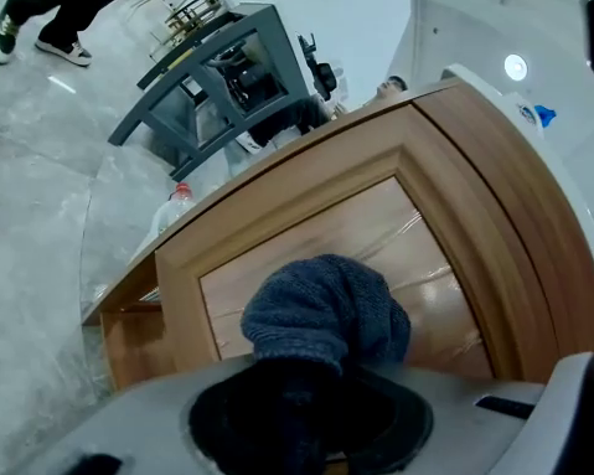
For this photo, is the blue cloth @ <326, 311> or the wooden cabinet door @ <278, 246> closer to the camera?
the blue cloth
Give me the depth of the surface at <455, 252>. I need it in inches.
~3.6 inches
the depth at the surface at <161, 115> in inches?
~24.2 inches
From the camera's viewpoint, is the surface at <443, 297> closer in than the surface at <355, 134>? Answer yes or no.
yes
